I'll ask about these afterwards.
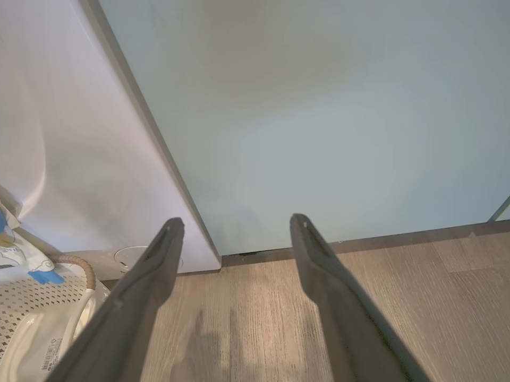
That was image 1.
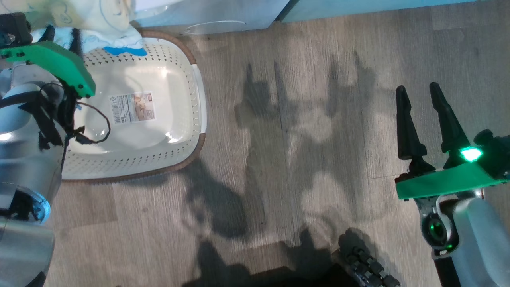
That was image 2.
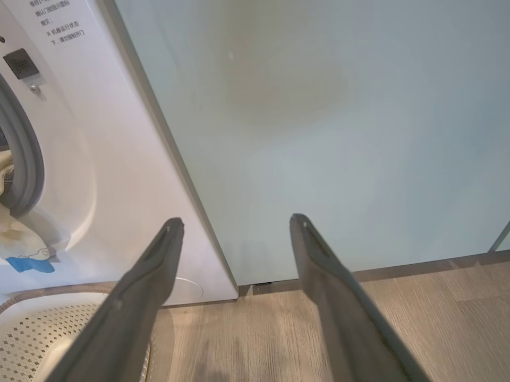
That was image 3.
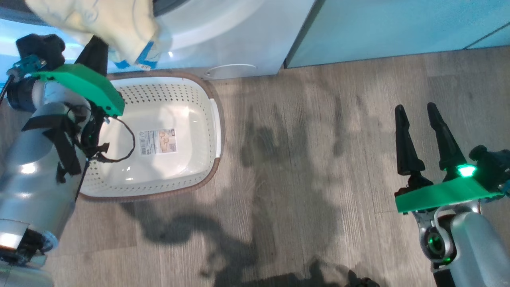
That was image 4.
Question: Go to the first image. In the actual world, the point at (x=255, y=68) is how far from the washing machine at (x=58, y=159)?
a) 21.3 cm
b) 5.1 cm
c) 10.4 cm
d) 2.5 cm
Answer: a) 21.3 cm

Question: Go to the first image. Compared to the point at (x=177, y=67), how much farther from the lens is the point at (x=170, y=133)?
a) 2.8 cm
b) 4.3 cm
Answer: b) 4.3 cm

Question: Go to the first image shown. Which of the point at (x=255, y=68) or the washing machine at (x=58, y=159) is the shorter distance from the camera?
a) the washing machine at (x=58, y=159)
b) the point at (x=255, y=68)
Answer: b) the point at (x=255, y=68)

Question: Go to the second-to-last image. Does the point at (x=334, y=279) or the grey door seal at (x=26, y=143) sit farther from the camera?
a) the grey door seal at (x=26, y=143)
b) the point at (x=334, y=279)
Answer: a) the grey door seal at (x=26, y=143)

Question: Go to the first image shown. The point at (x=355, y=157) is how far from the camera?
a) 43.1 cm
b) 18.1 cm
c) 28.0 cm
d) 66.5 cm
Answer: c) 28.0 cm

